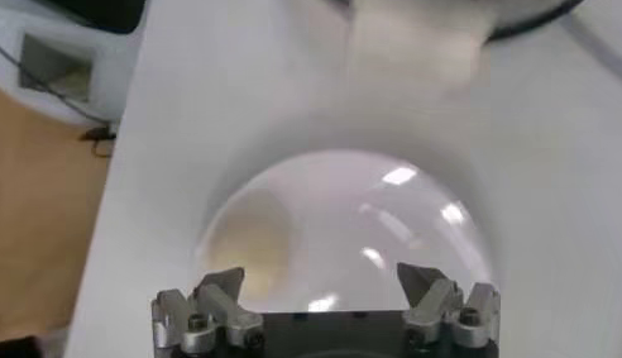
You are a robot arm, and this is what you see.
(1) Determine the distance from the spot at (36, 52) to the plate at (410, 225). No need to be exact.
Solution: 989 millimetres
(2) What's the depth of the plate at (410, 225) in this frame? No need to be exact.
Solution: 442 millimetres
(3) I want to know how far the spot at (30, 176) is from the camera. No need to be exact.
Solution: 1209 millimetres
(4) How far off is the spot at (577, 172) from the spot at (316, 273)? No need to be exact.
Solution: 307 millimetres
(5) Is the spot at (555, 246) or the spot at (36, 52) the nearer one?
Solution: the spot at (555, 246)
